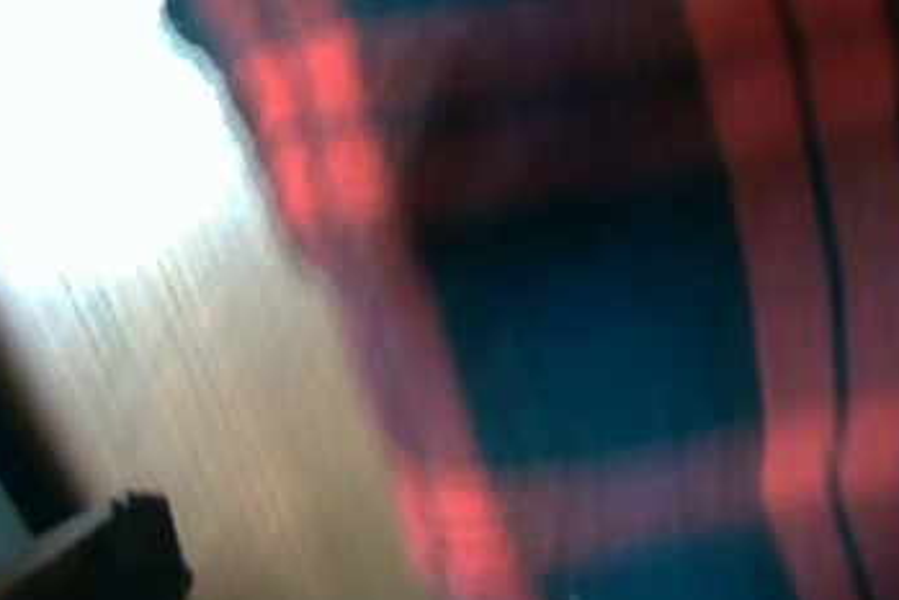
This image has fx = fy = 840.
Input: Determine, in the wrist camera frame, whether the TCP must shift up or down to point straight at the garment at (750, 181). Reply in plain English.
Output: Up, in the image.
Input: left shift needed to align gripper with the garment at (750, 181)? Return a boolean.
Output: false
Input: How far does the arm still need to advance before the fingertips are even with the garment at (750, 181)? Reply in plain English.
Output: Still 0.047 metres.
